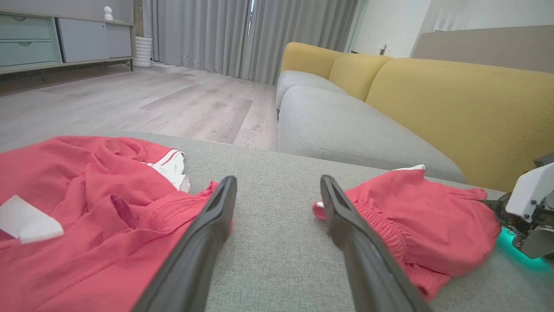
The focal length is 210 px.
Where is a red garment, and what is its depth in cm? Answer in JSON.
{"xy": [437, 228], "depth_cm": 23.4}
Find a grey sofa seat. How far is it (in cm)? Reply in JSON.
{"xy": [333, 129], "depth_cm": 69.1}
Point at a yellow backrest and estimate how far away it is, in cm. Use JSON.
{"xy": [476, 107], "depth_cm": 71.3}
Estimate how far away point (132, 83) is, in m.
1.953
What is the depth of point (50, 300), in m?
0.113
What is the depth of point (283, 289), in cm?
17.3
